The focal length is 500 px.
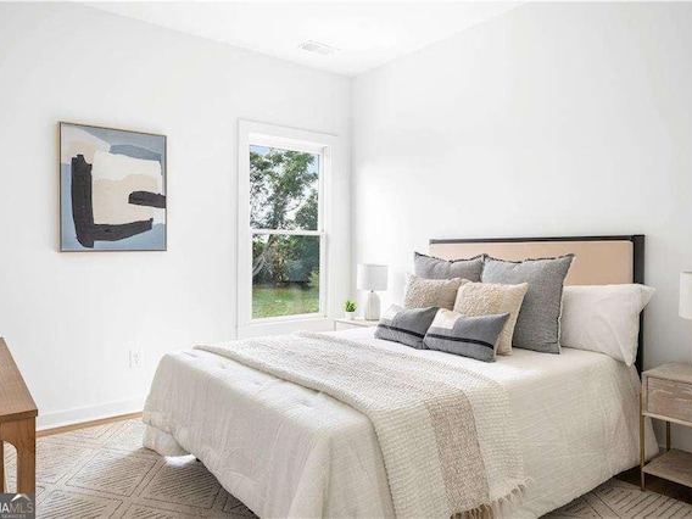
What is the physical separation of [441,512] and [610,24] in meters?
2.76

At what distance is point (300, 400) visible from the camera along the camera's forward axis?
6.15 feet

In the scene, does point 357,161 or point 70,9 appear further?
point 357,161

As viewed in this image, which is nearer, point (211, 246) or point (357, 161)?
point (211, 246)

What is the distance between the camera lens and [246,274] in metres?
4.12

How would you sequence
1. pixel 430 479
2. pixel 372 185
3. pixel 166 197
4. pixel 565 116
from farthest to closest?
pixel 372 185 → pixel 166 197 → pixel 565 116 → pixel 430 479

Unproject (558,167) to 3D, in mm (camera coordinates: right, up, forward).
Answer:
(1325, 574, 3139)

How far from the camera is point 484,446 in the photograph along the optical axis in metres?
1.86

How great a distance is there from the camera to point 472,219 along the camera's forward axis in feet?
12.0

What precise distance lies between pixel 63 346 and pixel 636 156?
367cm

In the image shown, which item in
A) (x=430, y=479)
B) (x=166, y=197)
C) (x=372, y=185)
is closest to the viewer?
(x=430, y=479)

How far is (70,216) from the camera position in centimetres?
328

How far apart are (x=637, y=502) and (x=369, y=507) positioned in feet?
4.95

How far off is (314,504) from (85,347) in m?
2.52

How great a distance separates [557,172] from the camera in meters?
3.15

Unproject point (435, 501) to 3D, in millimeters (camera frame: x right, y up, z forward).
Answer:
(298, -805, 1678)

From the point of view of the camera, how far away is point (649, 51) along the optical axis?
272cm

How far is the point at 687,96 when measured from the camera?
8.50 ft

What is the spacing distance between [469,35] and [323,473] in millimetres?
3276

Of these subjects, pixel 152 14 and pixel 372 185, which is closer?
pixel 152 14

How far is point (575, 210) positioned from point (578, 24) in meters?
1.11

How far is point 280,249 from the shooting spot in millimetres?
4400

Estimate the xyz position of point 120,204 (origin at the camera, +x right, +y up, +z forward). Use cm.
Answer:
(-155, 38, 346)
